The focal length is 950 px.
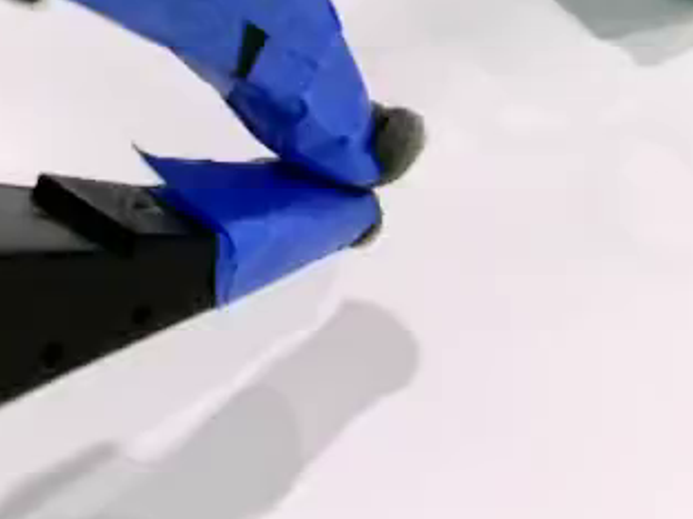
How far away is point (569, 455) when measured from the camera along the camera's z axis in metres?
0.13

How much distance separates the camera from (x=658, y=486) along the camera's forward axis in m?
0.12

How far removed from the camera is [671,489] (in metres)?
0.12

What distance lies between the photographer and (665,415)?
129 millimetres

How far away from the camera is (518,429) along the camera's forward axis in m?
0.14
